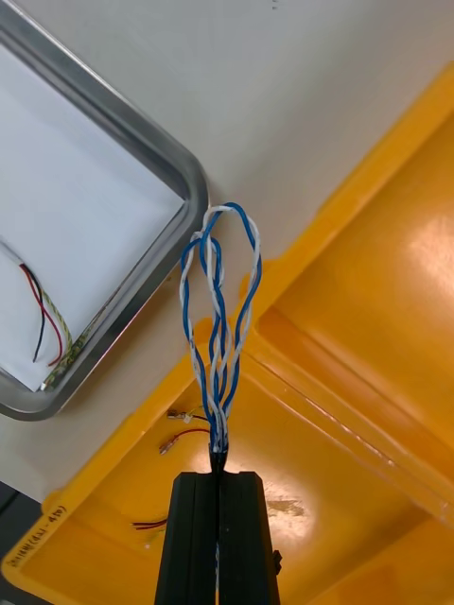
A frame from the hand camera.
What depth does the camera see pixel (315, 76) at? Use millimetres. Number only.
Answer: 242
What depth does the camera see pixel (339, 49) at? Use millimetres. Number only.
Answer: 236
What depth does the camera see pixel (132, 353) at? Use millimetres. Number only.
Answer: 316
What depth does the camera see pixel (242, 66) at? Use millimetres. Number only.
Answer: 240
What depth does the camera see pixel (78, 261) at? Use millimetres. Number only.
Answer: 286
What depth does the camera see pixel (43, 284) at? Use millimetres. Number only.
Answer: 293
